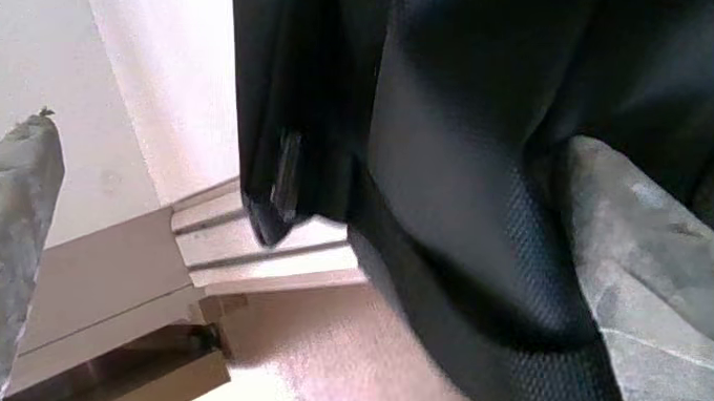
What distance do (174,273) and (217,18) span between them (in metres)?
0.319

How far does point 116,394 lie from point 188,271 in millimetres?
196

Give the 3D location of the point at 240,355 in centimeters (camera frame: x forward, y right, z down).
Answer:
(76.5, -13.4, 17.6)

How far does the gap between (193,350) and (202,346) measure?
0.037 ft

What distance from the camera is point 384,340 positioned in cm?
55.6

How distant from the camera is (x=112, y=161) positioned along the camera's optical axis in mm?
636

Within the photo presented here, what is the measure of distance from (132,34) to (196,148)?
112mm

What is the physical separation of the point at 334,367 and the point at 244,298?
13.7cm

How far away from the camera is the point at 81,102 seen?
0.624 meters

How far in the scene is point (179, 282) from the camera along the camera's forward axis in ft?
2.255

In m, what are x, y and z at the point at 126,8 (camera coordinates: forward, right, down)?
(0.541, -0.193, -0.161)

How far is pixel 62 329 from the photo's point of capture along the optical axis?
61.5 cm

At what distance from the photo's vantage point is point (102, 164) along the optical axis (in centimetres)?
63.2

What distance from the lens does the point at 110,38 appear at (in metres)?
0.584

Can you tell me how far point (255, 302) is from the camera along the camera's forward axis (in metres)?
0.692

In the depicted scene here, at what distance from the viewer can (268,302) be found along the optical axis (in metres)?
0.672

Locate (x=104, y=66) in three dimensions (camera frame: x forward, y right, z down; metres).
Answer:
(0.635, -0.249, -0.133)

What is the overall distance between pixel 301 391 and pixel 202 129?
0.982 feet
